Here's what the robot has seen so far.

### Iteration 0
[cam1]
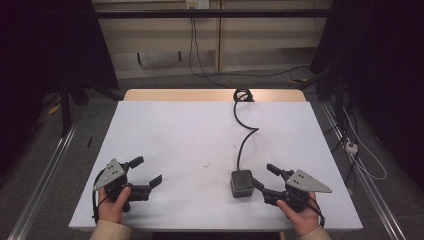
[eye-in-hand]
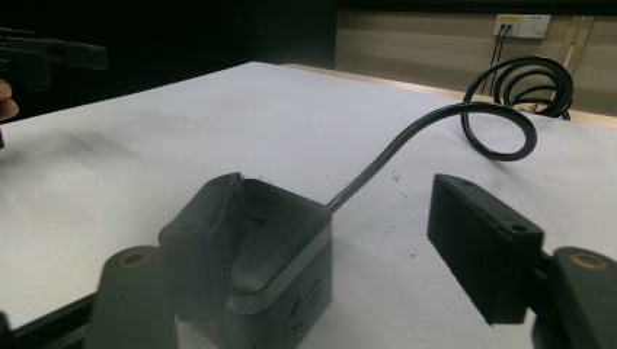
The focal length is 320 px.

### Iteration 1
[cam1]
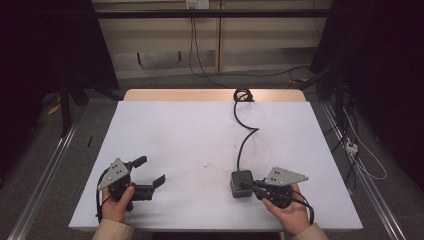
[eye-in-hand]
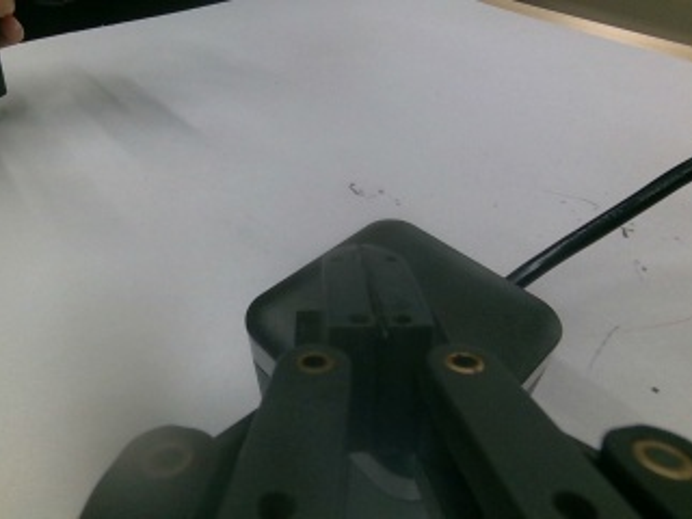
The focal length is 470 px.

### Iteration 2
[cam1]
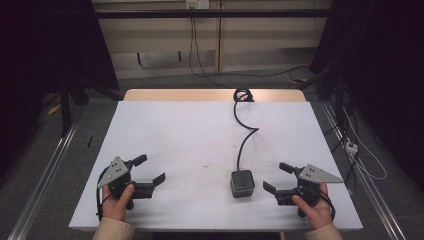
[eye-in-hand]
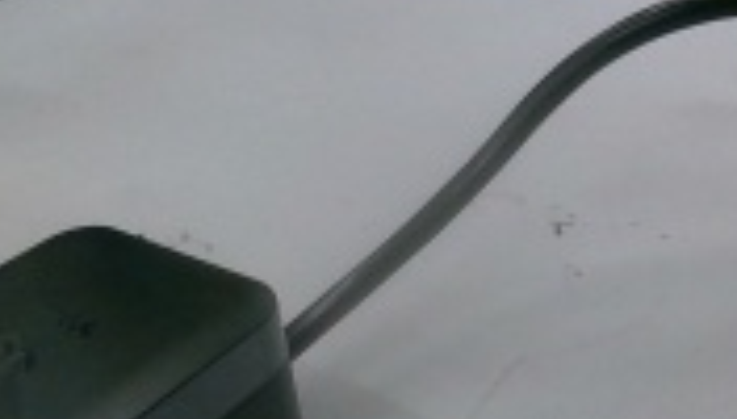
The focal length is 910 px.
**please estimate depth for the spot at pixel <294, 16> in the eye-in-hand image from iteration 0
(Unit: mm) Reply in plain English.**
The spot at pixel <294, 16> in the eye-in-hand image from iteration 0 sits about 1115 millimetres away.

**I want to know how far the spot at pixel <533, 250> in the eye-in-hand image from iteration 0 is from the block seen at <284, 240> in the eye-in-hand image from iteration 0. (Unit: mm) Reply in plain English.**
84 millimetres

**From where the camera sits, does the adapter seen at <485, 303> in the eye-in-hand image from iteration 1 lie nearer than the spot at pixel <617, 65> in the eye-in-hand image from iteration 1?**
yes

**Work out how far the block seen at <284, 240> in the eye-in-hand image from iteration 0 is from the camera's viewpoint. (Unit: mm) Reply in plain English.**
Its depth is about 126 millimetres.

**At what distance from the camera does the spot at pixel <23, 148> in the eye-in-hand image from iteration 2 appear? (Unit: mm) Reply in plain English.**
Around 376 millimetres.

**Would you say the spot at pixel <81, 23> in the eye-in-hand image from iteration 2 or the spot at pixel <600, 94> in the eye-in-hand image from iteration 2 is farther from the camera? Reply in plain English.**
The spot at pixel <81, 23> in the eye-in-hand image from iteration 2, by depth.

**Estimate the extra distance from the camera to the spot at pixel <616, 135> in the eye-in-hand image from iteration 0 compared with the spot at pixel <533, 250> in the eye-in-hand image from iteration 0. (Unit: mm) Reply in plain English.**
The spot at pixel <616, 135> in the eye-in-hand image from iteration 0 is farther by 248 millimetres.

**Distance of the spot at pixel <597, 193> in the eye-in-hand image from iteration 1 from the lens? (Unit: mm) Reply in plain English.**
Estimated at 250 millimetres.

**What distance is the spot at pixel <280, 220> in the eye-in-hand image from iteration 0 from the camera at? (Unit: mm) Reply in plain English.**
That's 136 millimetres.

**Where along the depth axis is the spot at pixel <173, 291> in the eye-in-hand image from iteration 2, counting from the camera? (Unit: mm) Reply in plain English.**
The depth is 156 millimetres.

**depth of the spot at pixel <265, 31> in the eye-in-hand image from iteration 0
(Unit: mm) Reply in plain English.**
It's 1022 millimetres away.

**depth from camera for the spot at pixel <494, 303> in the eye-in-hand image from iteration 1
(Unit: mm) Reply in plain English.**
Roughly 117 millimetres.

